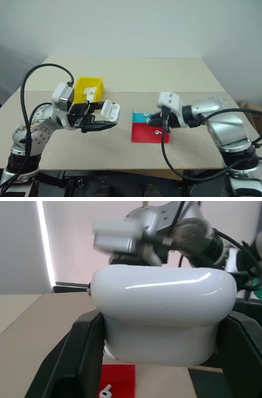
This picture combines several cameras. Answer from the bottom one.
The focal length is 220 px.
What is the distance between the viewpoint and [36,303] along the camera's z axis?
25.87 inches

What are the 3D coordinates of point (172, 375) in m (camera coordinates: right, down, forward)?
(0.065, 0.120, 0.335)

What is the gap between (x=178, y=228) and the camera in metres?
0.270

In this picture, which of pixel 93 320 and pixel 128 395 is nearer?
pixel 93 320

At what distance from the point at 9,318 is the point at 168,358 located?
0.576 metres

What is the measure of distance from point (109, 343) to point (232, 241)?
0.298m

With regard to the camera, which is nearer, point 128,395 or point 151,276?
point 151,276

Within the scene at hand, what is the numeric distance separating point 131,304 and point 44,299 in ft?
2.165

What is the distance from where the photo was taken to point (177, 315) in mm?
77

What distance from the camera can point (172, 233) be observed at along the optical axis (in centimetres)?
27.2

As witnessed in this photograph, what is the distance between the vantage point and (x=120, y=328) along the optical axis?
9.3 centimetres

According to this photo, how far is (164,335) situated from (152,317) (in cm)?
1.5

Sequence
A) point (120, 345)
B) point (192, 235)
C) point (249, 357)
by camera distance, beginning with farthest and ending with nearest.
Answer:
point (192, 235), point (120, 345), point (249, 357)

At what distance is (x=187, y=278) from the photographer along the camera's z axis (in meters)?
0.078

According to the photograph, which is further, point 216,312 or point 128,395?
point 128,395

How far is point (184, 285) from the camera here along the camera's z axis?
7.6 cm

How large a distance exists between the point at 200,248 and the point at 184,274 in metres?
0.234

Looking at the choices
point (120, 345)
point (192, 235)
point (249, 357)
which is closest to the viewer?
point (249, 357)

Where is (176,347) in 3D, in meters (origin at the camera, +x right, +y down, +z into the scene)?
(0.019, 0.020, 0.092)

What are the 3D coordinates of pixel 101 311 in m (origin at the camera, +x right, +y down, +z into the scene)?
(-0.011, 0.005, 0.086)

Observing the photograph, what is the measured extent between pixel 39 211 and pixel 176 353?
4.142 feet

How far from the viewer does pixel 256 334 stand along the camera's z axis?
0.226 feet

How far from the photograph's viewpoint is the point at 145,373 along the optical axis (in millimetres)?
343
